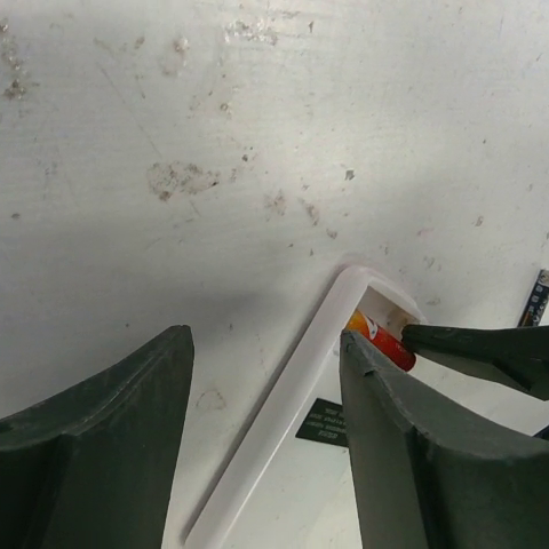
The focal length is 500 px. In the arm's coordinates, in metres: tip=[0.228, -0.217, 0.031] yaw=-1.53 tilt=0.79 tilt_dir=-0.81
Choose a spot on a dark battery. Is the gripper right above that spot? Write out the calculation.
Dark battery: pixel (542, 291)
Where the gripper would land: (224, 308)
Error right in the image ≈ 0.215 m
Error up in the image ≈ -0.048 m, ignoring height (the point only appears above the landing spot because of the viewpoint)
Image right, in the arm's axes = (cos(yaw), sin(yaw)) = (cos(-1.53), sin(-1.53)) = (0.041, -0.999)
Image up, in the arm's axes = (-sin(yaw), cos(yaw)) = (0.999, 0.041)
Move = error right * image right + error up * image up = 0.215 * (0.041, -0.999) + (-0.048) * (0.999, 0.041) = (-0.039, -0.217) m
New position = tip + move = (0.228, -0.217) + (-0.039, -0.217) = (0.189, -0.434) m
Distance to move = sqrt((-0.039)^2 + (-0.217)^2) = 0.220 m
Lined up (within 0.02 m)? 0.220 >= 0.02, so no
